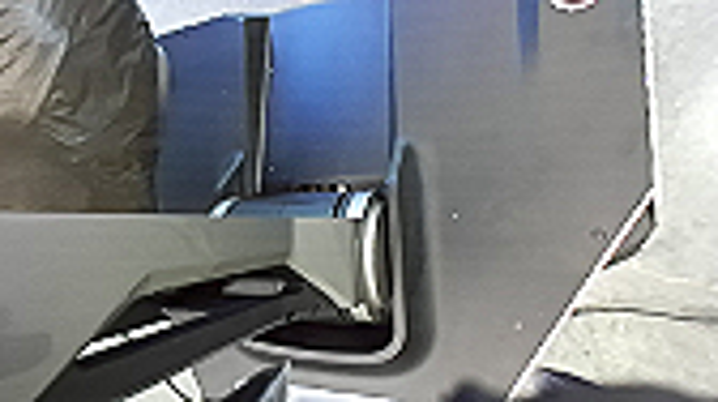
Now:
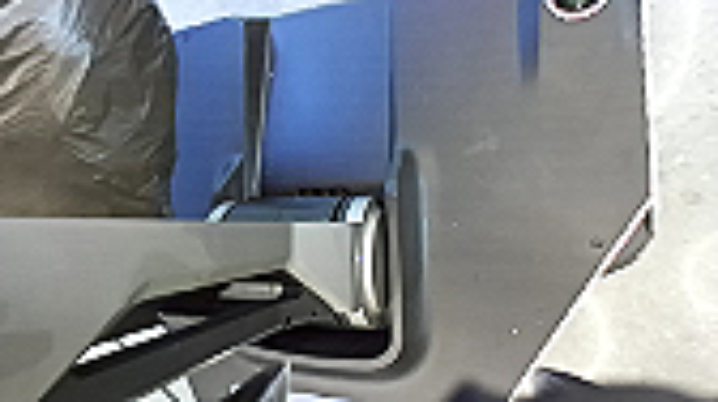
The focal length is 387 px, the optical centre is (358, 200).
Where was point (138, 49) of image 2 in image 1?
[116, 39]
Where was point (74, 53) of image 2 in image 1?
[50, 40]
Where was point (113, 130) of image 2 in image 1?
[91, 114]
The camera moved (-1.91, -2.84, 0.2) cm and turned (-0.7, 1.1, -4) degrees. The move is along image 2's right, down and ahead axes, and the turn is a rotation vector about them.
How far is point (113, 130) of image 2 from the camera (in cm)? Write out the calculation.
Same point in image 1: (91, 114)
Lens distortion: small
Corrected for the turn = (91, 114) rotated by (0.7, -1.1, 4) degrees = (86, 89)
Parallax in y = 89 − 130 = -41 px
Pixels from centre = 89 − 200 = -111 px
Depth = (focal length × move down − pixels from centre × move ahead) ÷ parallax = (387 × (-2.84) − (-111) × 0.2) ÷ (-41) = (-1099.08 − (-22.2)) ÷ (-41) = -1076.88 ÷ (-41) = 26.3 cm
